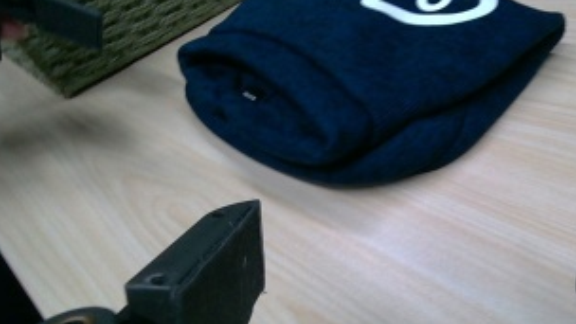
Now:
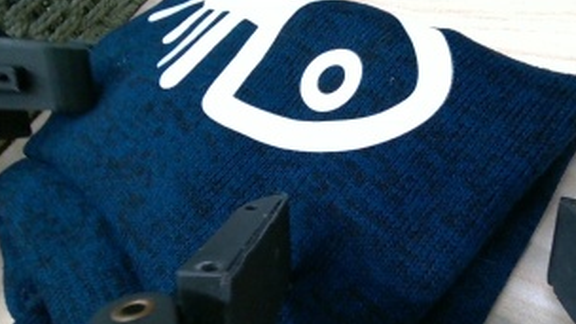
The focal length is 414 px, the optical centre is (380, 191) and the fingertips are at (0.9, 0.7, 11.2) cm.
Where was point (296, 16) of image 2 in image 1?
out of view
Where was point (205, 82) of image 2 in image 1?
out of view
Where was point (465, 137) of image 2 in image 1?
[503, 22]
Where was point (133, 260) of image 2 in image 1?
[319, 59]
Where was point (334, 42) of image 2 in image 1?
out of view
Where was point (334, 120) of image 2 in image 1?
[436, 13]
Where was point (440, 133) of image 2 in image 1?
[492, 20]
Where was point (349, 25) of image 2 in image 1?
out of view
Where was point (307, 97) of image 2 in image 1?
[421, 4]
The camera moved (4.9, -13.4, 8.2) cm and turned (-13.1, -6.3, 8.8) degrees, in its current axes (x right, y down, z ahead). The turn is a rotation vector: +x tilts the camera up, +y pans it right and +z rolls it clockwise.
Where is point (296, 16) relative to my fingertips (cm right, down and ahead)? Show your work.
Match in image 1: out of view, so can't triangulate
Depth ≈ 13.2 cm
Right of the camera = (x - centre x) * depth / focal length = (296 - 380) * 13.2 / 414 = -2.7 cm
Down from the camera = (y - centre y) * depth / focal length = (16 - 191) * 13.2 / 414 = -5.6 cm
Offset = (right, down, depth) - fingertips = (-2.7, -5.6, 13.2) - (0.9, 0.7, 11.2) = (-3.6, -6.3, 2.0) cm
Would the fingertips close on that exact spot? no
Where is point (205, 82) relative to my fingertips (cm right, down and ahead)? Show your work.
Match in image 1: out of view, so can't triangulate
Depth ≈ 13.2 cm
Right of the camera = (x - centre x) * depth / focal length = (205 - 380) * 13.2 / 414 = -5.6 cm
Down from the camera = (y - centre y) * depth / focal length = (82 - 191) * 13.2 / 414 = -3.5 cm
Offset = (right, down, depth) - fingertips = (-5.6, -3.5, 13.2) - (0.9, 0.7, 11.2) = (-6.5, -4.2, 2.0) cm
Would the fingertips close on that exact spot? no
